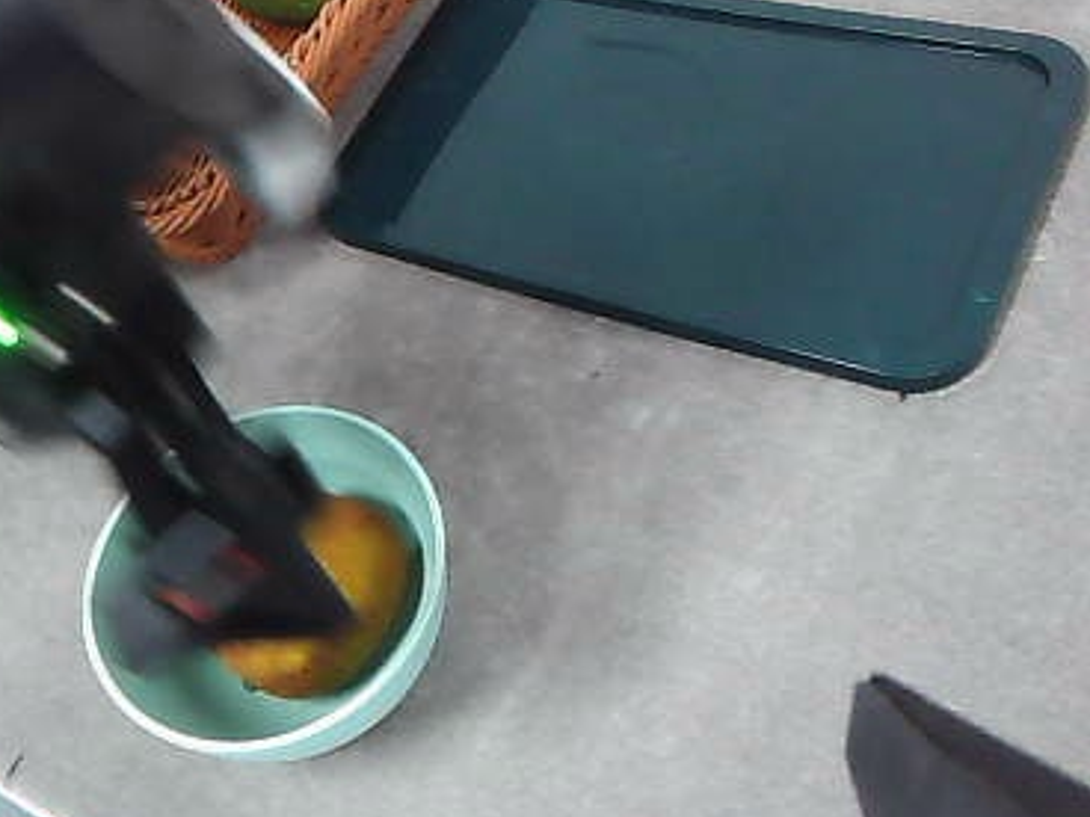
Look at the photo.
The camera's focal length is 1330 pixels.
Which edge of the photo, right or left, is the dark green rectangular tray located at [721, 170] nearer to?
Right.

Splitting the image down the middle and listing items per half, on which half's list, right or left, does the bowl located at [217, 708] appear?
Left.

